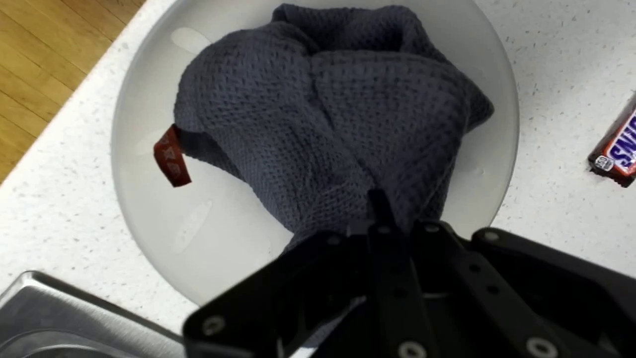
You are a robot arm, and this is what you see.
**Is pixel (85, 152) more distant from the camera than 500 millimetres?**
no

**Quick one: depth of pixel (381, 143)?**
roughly 157 millimetres

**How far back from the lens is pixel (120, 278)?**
roughly 275 millimetres

